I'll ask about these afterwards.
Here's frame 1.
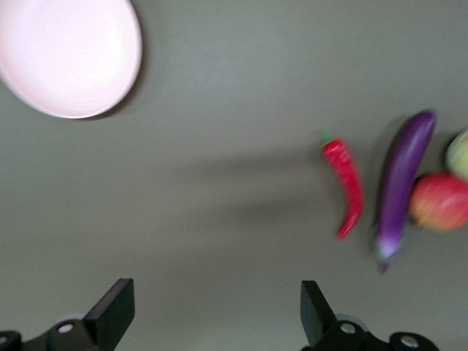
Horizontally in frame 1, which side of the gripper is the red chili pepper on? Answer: Right
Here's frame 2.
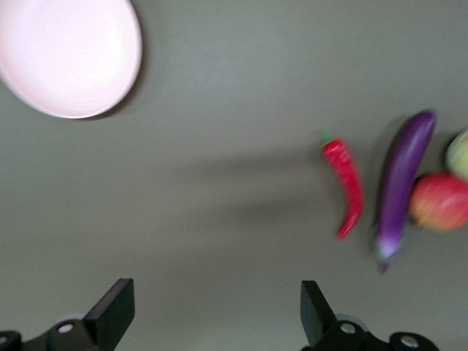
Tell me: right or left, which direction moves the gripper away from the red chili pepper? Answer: Left
